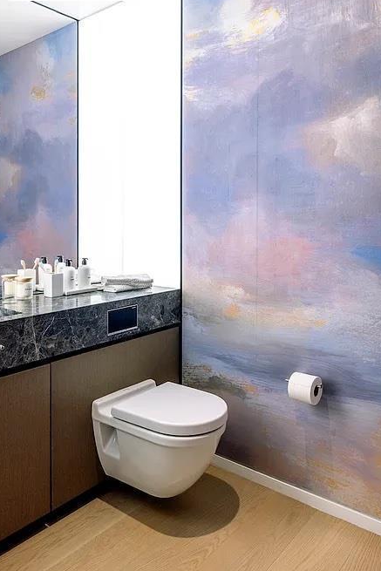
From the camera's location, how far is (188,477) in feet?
6.30

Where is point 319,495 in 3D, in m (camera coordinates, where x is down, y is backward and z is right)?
(0.91, -2.09, 0.56)

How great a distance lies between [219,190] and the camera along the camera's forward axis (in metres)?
2.33

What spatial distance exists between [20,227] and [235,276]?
99cm

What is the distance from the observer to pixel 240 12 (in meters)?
2.20

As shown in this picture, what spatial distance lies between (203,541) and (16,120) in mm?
1864

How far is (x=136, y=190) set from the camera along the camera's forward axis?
265cm

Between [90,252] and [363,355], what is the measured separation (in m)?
1.55

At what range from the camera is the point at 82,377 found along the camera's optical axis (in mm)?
2067

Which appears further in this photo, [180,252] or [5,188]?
[180,252]

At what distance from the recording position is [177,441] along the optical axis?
180cm

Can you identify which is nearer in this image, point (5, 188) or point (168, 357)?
point (5, 188)

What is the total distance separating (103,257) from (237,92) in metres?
1.13

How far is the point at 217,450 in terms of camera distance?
2432 millimetres

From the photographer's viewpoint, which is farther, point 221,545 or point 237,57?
point 237,57

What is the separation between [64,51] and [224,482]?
2224 mm

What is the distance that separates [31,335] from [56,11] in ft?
5.05

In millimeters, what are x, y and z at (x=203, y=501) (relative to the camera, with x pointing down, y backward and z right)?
(959, -2141, 58)

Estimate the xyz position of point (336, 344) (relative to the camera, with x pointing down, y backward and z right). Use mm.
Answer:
(246, -1996, 609)

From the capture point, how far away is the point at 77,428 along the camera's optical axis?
2070 millimetres

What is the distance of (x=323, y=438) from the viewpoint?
2.07 metres
